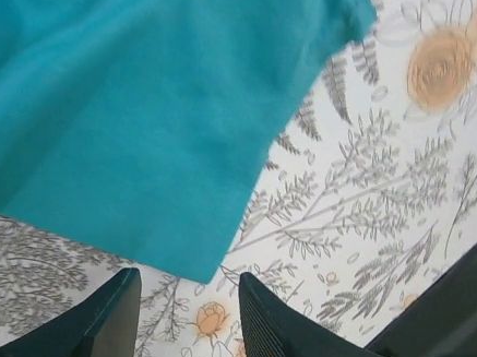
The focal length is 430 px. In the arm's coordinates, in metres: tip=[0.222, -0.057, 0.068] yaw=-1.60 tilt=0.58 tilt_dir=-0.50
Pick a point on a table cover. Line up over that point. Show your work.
Table cover: pixel (415, 142)
Going straight down, the gripper lands at: (153, 225)
Gap right in the picture ≈ 0.144 m
Gap up in the picture ≈ 0.031 m
Picture right, in the arm's axes = (cos(yaw), sin(yaw)) = (cos(-1.60), sin(-1.60)) = (-0.029, -1.000)
Picture up, in the arm's axes = (-sin(yaw), cos(yaw)) = (1.000, -0.029)
Move = gap right × picture right + gap up × picture up = 0.144 × (-0.029, -1.000) + 0.031 × (1.000, -0.029) = (0.027, -0.145) m
Goal = tip + move = (0.222, -0.057) + (0.027, -0.145) = (0.249, -0.202) m
Length of the move = √(0.027² + (-0.145)²) = 0.147 m
Lined up to begin with (within 0.02 m)? 0.147 ≥ 0.02, so no
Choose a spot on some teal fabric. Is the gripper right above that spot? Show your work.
Teal fabric: pixel (100, 103)
Going straight down, the gripper lands at: (153, 225)
Gap right in the picture ≈ -0.021 m
Gap up in the picture ≈ 0.055 m
Picture right, in the arm's axes = (cos(yaw), sin(yaw)) = (cos(-1.60), sin(-1.60)) = (-0.029, -1.000)
Picture up, in the arm's axes = (-sin(yaw), cos(yaw)) = (1.000, -0.029)
Move = gap right × picture right + gap up × picture up = -0.021 × (-0.029, -1.000) + 0.055 × (1.000, -0.029) = (0.056, 0.019) m
Goal = tip + move = (0.222, -0.057) + (0.056, 0.019) = (0.278, -0.038) m
Length of the move = √(0.056² + 0.019²) = 0.059 m
Lined up (within 0.02 m)? 0.059 ≥ 0.02, so no
